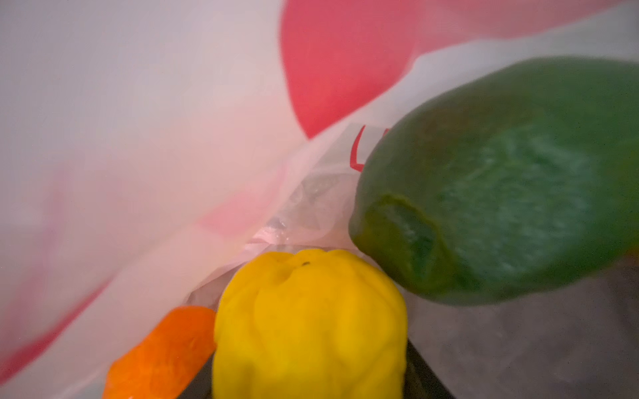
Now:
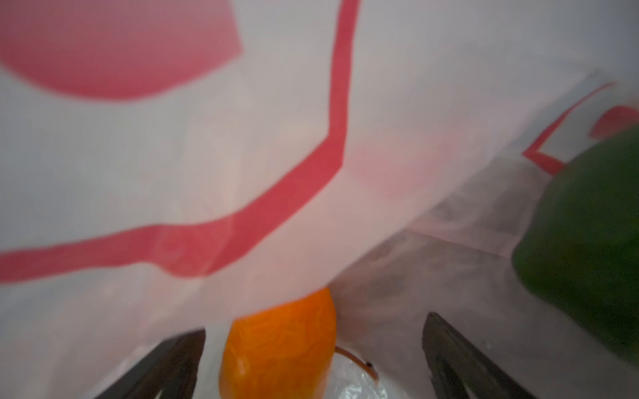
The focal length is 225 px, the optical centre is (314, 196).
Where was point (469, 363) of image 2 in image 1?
on the gripper
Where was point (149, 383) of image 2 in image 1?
on the gripper
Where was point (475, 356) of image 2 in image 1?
on the gripper
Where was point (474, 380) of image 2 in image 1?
on the gripper
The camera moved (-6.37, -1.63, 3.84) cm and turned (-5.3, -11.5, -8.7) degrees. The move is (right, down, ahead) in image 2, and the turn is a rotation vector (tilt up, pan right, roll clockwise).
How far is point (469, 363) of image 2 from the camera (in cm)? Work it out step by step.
In image 1: it moves with the camera, so can't triangulate
Depth: about 6.8 cm
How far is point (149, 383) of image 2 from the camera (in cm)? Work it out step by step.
In image 1: it moves with the camera, so can't triangulate
Depth: about 6.3 cm
